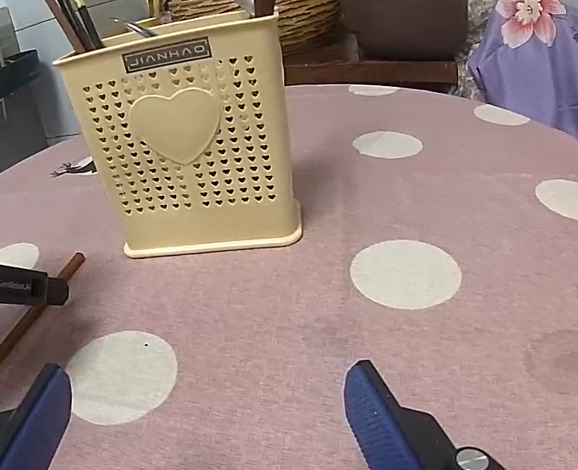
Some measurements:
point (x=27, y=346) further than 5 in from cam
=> yes
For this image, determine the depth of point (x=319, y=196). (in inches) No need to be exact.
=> 15 in
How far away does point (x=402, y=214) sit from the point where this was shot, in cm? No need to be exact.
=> 34 cm
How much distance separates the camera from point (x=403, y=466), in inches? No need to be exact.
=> 3 in
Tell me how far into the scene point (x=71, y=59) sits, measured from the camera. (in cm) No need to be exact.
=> 24 cm
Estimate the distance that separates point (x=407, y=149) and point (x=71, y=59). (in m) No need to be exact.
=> 0.32 m
